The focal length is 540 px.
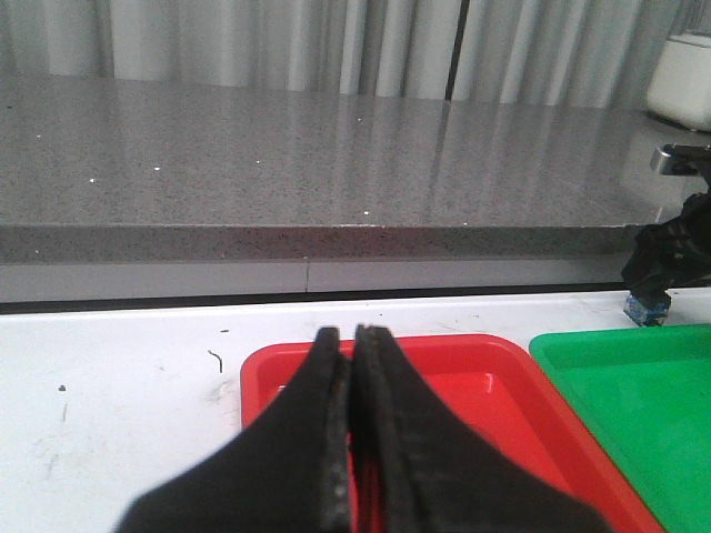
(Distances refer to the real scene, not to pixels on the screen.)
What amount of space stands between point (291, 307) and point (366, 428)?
0.514 metres

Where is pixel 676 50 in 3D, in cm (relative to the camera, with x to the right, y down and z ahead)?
(68.1, -40.8, 117.0)

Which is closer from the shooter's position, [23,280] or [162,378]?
[162,378]

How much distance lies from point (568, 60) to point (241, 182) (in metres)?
0.915

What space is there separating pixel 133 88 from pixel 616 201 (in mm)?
842

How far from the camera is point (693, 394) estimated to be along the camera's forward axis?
52.5 cm

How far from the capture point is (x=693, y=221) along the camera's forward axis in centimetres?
53.4

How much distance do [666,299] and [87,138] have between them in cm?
75.2

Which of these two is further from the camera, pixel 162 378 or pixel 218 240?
pixel 218 240

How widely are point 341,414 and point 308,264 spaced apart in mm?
501

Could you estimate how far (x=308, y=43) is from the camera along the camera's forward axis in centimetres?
111.4

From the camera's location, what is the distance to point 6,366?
475 mm

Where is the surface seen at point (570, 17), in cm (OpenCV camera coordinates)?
(46.8, -49.2, 120.2)

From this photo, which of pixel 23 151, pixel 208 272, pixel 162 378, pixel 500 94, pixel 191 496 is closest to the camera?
pixel 191 496

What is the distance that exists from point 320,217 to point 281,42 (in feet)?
2.174

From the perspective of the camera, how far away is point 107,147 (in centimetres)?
71.6

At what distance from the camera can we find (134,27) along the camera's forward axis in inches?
40.97

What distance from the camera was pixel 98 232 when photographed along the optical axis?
522mm

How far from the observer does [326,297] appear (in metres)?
0.621

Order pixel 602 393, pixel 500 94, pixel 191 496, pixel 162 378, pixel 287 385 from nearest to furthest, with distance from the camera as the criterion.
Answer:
1. pixel 191 496
2. pixel 287 385
3. pixel 162 378
4. pixel 602 393
5. pixel 500 94

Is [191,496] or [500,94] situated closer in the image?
[191,496]

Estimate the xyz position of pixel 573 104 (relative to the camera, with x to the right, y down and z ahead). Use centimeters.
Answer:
(52.5, -33.1, 132.5)

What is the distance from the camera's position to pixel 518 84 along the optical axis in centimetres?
124.8
